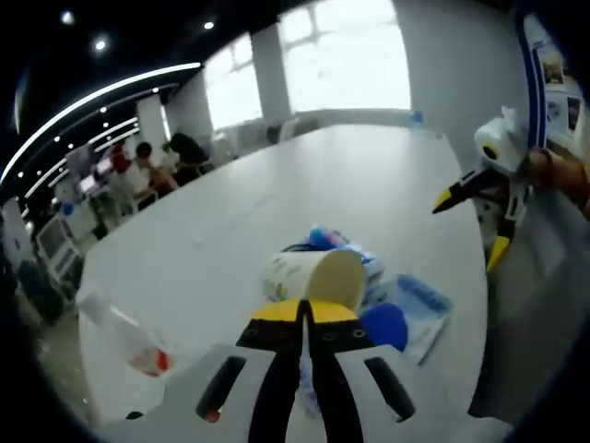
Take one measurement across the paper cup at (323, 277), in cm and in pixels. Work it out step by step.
Real span ≈ 8.5 cm
Opposite edges: (266, 269), (365, 283)
Span in pixels = √((365 − 266)² + (283 − 269)²) = 100 px
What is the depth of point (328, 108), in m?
2.435
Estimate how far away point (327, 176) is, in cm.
65.4
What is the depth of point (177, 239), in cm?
44.8
